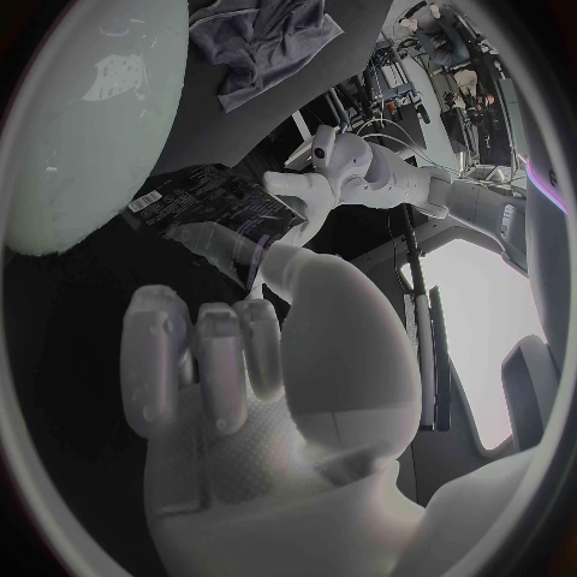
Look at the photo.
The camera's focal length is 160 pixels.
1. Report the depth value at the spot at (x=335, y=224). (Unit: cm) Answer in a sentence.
The spot at (x=335, y=224) appears at a camera distance of 265.0cm.
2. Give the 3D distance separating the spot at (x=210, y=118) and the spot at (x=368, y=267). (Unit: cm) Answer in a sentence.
The distance separating the spot at (x=210, y=118) and the spot at (x=368, y=267) is roughly 262.4cm.
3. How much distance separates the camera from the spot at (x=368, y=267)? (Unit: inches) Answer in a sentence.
Measured from the camera, the spot at (x=368, y=267) is 94.3in away.
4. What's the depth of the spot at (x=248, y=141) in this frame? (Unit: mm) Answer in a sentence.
The spot at (x=248, y=141) is at a depth of 460mm.
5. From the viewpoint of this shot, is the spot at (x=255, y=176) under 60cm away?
No.
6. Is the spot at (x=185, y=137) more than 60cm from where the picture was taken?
No.
